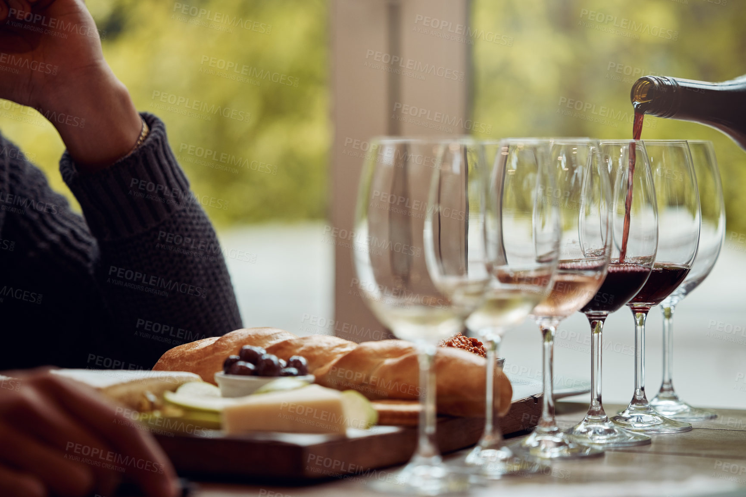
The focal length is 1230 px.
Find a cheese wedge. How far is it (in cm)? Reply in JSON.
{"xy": [288, 411], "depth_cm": 81.2}
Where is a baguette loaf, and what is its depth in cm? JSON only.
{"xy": [356, 367], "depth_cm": 95.1}
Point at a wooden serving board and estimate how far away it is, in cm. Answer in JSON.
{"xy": [326, 448], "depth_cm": 79.6}
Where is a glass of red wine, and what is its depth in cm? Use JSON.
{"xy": [572, 273], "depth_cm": 88.5}
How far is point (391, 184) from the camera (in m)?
0.772
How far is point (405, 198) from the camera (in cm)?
77.2
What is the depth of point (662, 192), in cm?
101.1
